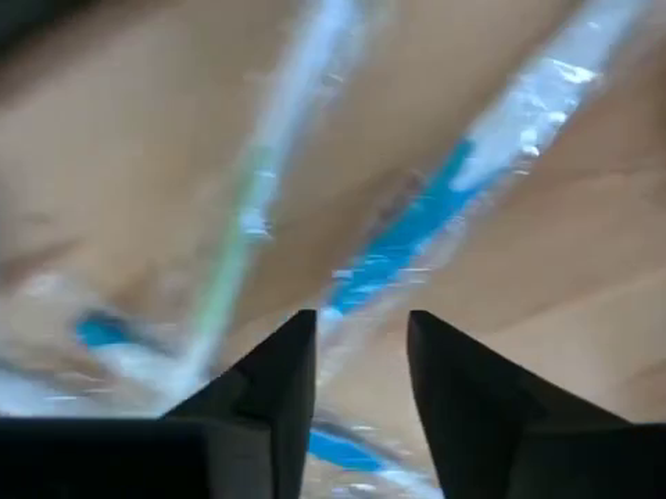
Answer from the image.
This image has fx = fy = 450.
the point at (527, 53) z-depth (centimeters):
11.6
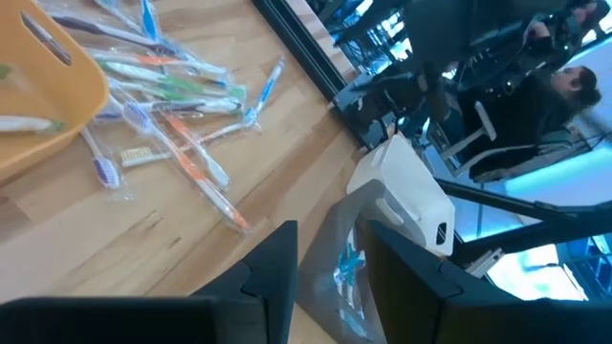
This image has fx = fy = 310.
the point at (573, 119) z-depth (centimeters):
179.8
